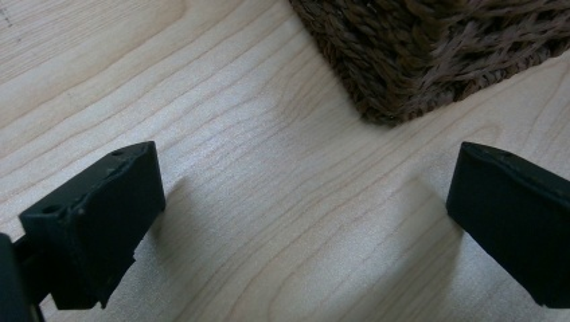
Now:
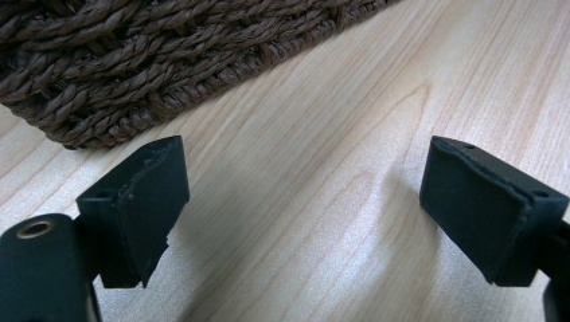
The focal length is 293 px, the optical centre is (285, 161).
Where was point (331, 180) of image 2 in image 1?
[458, 123]
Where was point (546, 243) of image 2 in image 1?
on the gripper
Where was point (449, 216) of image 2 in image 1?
on the gripper
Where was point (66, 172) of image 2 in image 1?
[219, 64]
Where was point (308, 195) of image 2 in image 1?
[435, 131]
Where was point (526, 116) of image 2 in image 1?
out of view
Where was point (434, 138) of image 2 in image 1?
on the gripper
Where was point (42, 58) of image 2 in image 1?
moved
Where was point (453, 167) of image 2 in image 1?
on the gripper
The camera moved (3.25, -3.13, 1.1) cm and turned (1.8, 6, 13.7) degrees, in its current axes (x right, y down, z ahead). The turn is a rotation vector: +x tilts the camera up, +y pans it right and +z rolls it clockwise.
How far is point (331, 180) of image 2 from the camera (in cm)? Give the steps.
Match in image 1: (458, 123)
Lens distortion: small
Corrected for the turn = (458, 123) rotated by (-1.8, -6, -13.7) degrees = (407, 100)
Shift in y = 100 - 180 = -80 px
Pixels from centre = 100 - 161 = -61 px
Depth = (focal length * move down - pixels from centre * move ahead) / shift = (293 * (-3.13) - (-61) * 1.1) / (-80) = (-917.09 - (-67.1)) / (-80) = -849.99 / (-80) = 10.6 cm
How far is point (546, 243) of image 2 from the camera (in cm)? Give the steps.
Match in image 1: it moves with the camera, so can't triangulate
Depth ~ 6.0 cm
